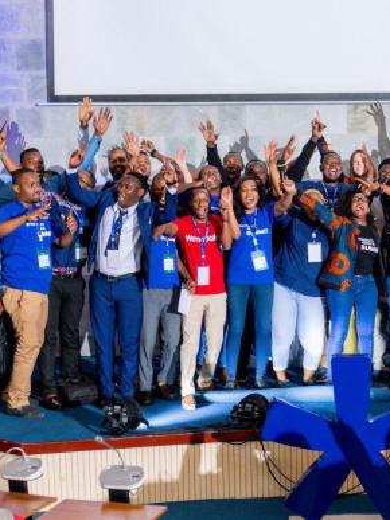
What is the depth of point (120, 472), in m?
3.068
